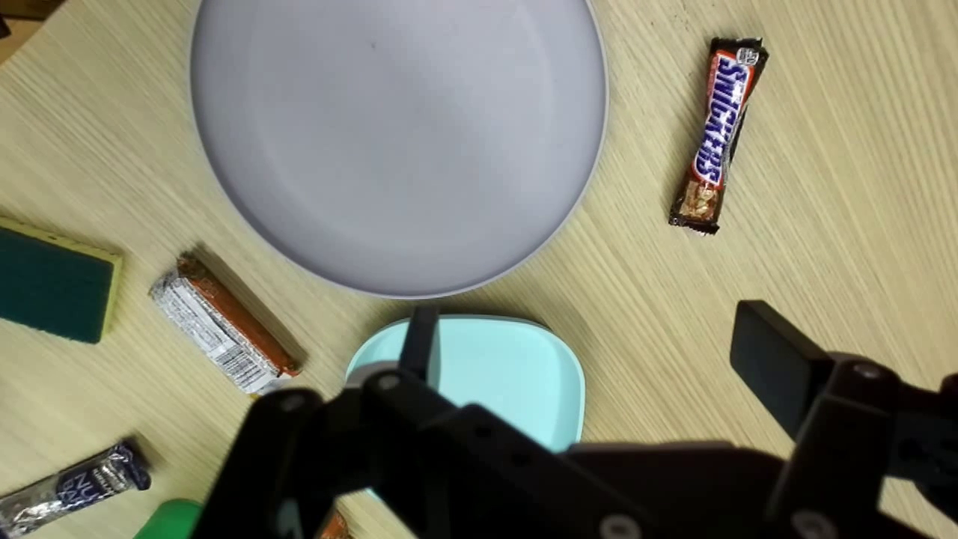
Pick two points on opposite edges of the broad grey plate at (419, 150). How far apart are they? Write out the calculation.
Real size ≈ 26.1 cm
Edges: (204, 150), (599, 150)
Apparent size = 599 − 204 = 395 px
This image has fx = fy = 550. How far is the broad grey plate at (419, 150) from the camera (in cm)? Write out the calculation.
Distance = focal length × real size ÷ apparent size = 550 × 26.1 ÷ 395 = 36.3 cm
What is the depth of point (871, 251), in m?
0.425
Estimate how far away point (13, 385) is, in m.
0.431
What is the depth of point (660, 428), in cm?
48.0
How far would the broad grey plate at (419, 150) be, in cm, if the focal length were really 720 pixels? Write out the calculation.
Distance = focal length × real size ÷ apparent size = 720 × 26.1 ÷ 395 = 47.6 cm
